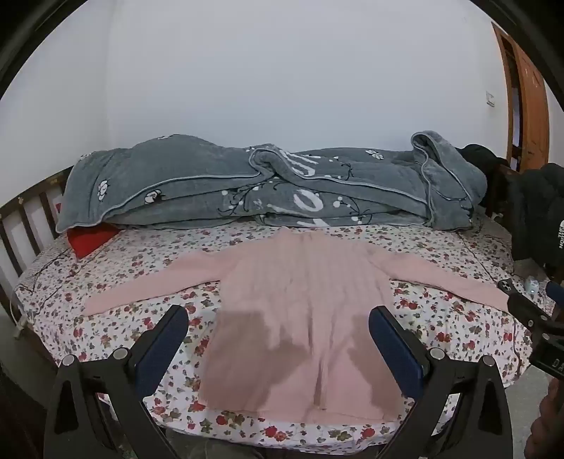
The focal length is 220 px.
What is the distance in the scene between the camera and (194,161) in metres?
0.645

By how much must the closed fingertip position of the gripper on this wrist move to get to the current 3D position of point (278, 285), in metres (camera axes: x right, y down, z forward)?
(0.000, 0.051, 0.328)

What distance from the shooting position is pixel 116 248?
62.6 centimetres

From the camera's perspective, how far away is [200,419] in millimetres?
236

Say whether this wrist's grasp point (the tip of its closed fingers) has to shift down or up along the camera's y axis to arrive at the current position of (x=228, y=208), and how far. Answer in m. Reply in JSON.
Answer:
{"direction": "up", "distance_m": 0.154}

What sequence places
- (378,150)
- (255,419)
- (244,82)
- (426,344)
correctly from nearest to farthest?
(255,419)
(426,344)
(244,82)
(378,150)

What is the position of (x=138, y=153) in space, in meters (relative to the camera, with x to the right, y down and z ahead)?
(-0.539, -0.354, 0.657)

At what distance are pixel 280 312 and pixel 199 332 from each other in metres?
0.154

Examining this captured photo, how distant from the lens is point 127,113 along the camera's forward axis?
79.7 cm

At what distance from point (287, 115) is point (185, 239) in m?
0.671

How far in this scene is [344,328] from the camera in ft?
1.132

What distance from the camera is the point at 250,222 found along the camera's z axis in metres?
0.745

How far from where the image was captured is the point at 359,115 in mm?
810

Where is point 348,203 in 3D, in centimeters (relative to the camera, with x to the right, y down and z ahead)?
(22.7, -13.7, 66.8)

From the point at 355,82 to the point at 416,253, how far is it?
786 mm

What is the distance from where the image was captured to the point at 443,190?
1.955ft

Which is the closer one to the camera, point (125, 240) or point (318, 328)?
point (318, 328)

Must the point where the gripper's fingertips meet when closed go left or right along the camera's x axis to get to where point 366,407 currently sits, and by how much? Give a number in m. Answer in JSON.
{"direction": "right", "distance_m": 0.127}

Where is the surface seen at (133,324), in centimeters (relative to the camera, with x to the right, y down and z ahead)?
(-29.6, 16.1, 35.2)

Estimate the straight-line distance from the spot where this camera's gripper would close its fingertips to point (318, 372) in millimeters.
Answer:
228

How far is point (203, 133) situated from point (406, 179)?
2.916 ft

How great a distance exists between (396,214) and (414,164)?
0.269 metres

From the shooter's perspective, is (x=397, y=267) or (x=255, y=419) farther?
(x=397, y=267)

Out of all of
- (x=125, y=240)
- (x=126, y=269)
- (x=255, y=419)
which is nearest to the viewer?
(x=255, y=419)

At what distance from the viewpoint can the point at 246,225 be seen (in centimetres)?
72.4

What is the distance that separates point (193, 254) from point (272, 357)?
0.366 meters
